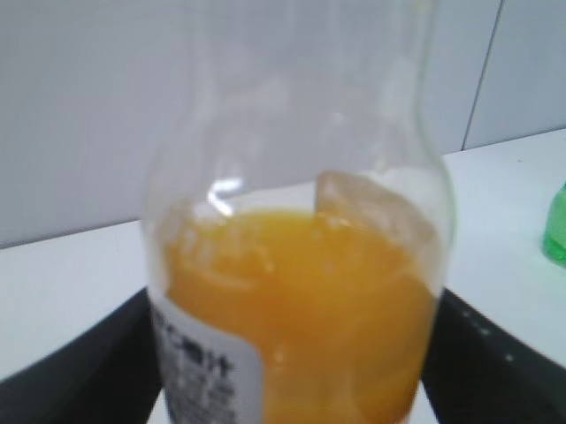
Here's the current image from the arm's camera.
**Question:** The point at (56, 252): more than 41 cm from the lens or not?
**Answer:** no

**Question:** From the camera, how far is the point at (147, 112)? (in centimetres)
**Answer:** about 31.1 cm

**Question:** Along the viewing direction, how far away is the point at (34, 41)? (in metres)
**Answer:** about 0.257 m

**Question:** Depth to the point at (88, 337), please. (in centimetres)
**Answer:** about 8.8 cm

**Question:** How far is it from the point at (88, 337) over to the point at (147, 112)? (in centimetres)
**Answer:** about 24.7 cm

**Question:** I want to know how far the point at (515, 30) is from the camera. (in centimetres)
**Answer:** about 41.4 cm

